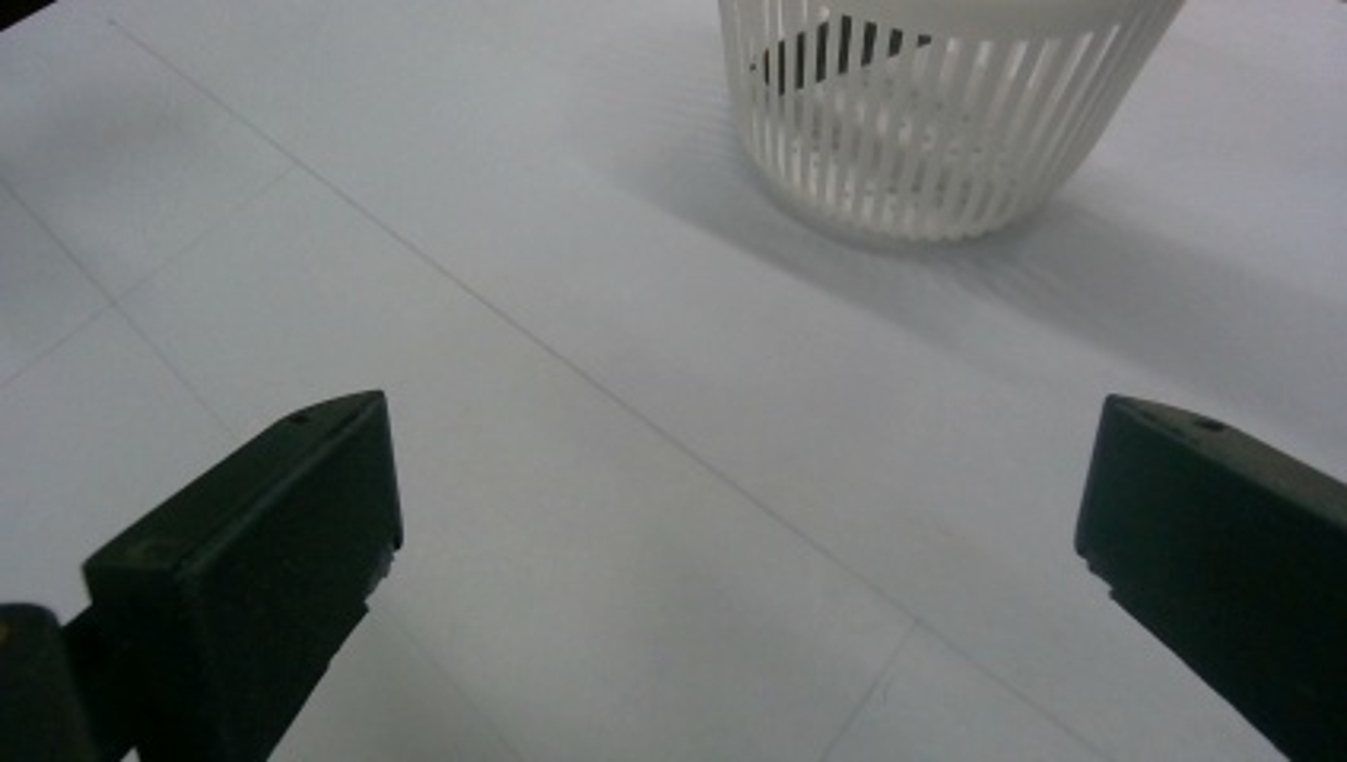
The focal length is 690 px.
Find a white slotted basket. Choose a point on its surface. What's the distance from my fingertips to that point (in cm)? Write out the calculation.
Where the fingertips would meet: pixel (727, 420), depth: about 11.2 cm
White slotted basket: pixel (922, 106), depth: about 18.4 cm
Forward = object depth - fingertip depth = 18.4 - 11.2 = 7.2 cm
Right of the fingertips: about 5.8 cm
Down from the fingertips: about -8.0 cm
Total distance = sqrt(forward^2 + right^2 + down^2) = sqrt(7.2^2 + 5.8^2 + (-8.0)^2) = 12.2 cm
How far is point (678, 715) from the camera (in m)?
0.177
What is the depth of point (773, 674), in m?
0.178
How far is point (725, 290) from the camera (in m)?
0.239
